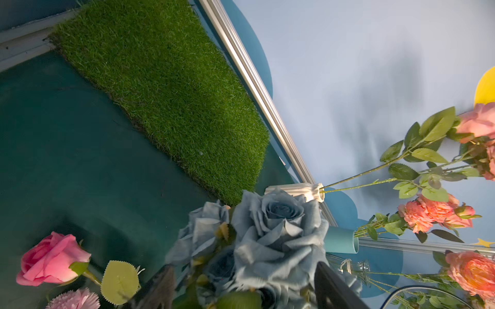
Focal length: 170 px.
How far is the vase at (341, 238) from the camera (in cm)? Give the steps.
Real span: about 7.4 cm
Edge pixels: (340, 252), (343, 228)
Span in the image = sqrt((343 - 340)^2 + (252 - 228)^2) = 24 px
Distance = focal length * real span / span in the image = 170 * 7.4 / 24 = 52.4 cm
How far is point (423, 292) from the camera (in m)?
0.621
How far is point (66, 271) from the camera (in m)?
0.202
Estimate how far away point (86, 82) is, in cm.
26.6
